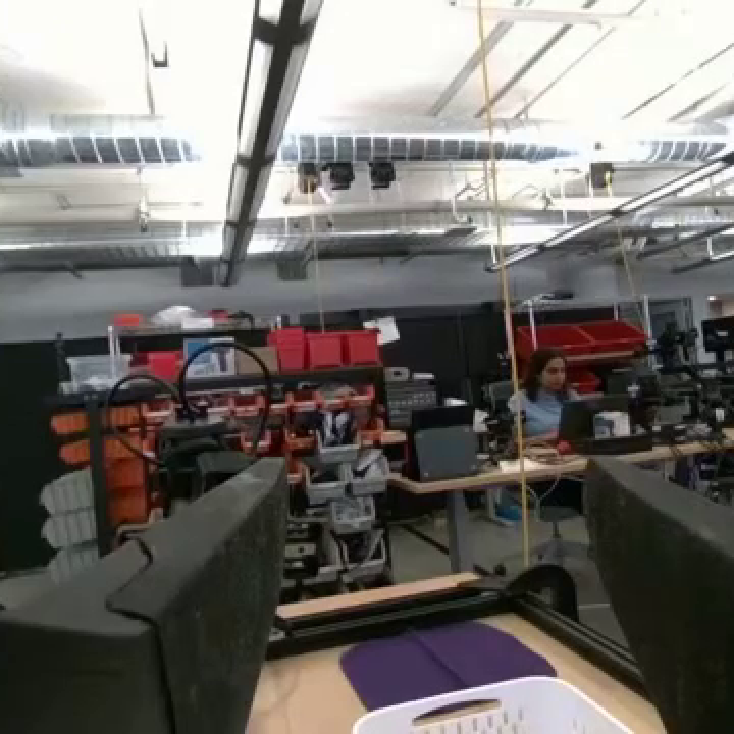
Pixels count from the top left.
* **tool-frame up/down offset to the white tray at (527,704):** down: 12.0 inches
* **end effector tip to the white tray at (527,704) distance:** 15.6 inches
